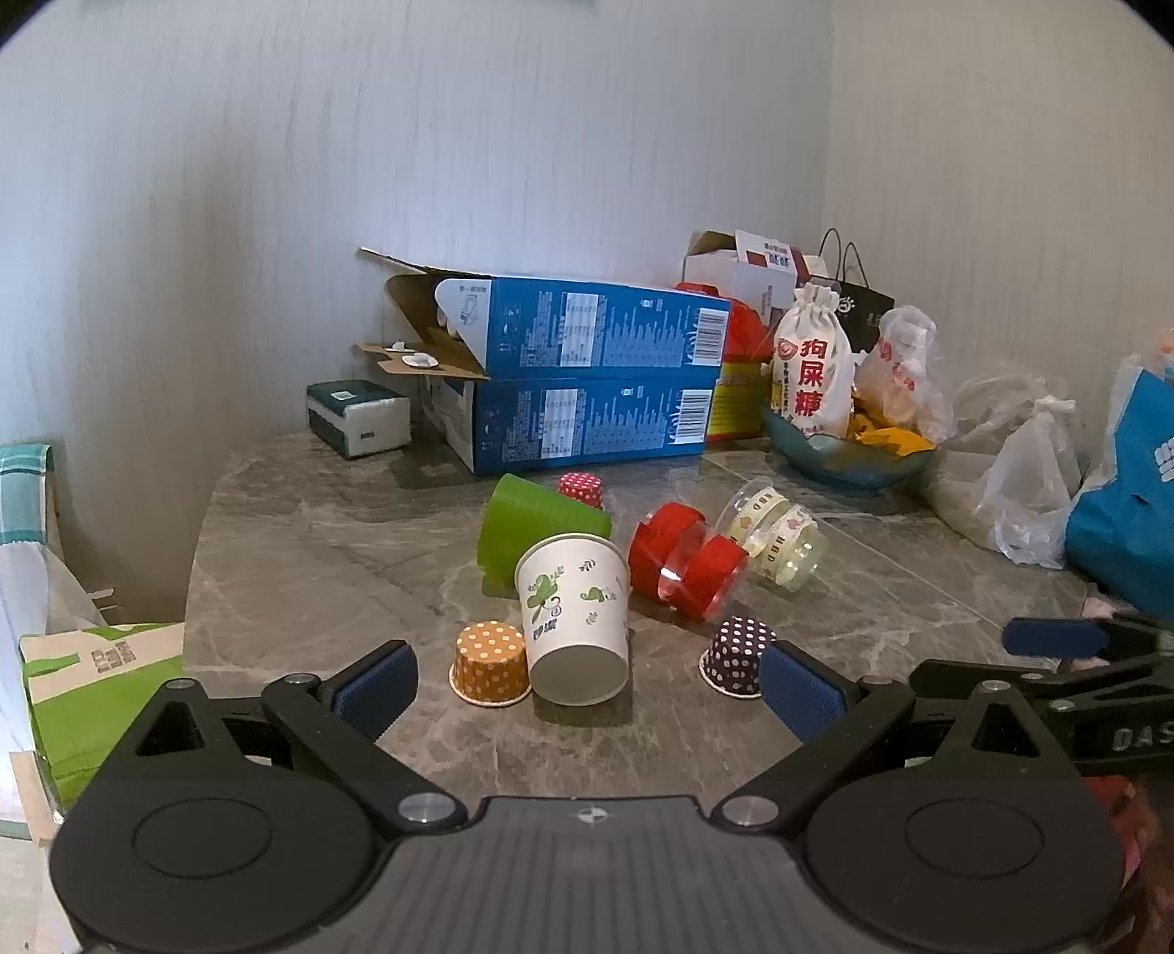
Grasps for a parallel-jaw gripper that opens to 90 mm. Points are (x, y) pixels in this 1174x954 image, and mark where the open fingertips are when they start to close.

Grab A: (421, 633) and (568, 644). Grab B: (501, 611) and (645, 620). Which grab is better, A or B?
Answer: B

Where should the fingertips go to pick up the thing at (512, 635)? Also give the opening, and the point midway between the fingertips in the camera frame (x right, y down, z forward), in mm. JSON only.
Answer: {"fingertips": [[501, 614], [645, 621]], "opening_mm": 80, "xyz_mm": [-7, 53, 299]}

